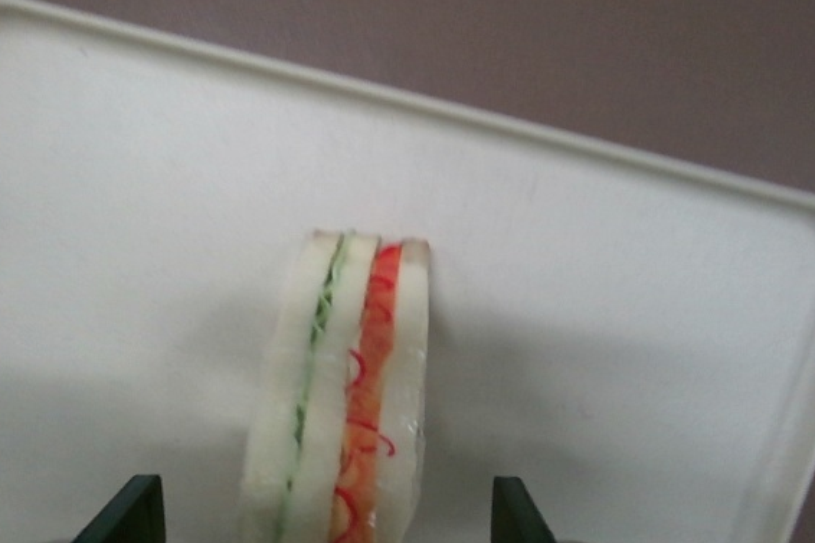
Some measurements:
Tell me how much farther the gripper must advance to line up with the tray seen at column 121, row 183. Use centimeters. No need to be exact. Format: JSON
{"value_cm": 7}

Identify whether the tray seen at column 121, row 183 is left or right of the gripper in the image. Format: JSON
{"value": "left"}

